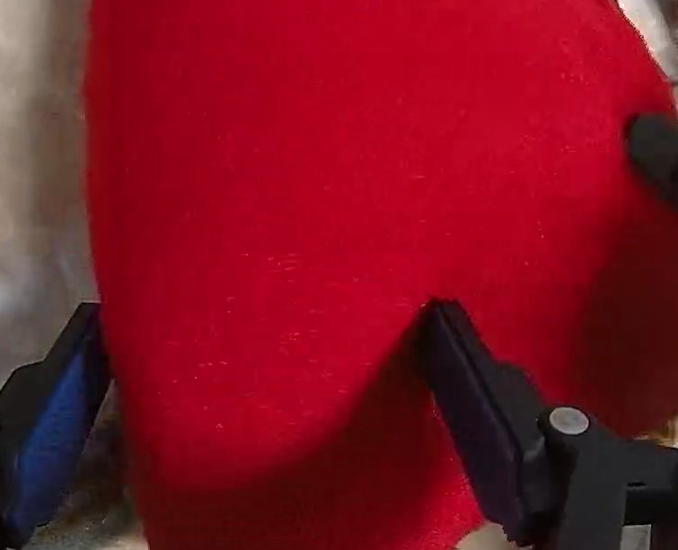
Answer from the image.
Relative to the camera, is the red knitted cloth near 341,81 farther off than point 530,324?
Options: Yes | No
No
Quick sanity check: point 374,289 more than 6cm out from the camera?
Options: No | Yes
Yes
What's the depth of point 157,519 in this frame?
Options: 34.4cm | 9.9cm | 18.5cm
9.9cm
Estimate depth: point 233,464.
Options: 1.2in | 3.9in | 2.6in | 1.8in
3.9in
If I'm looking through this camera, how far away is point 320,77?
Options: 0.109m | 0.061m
0.109m
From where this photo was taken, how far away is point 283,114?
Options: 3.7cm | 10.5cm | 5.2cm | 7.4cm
10.5cm
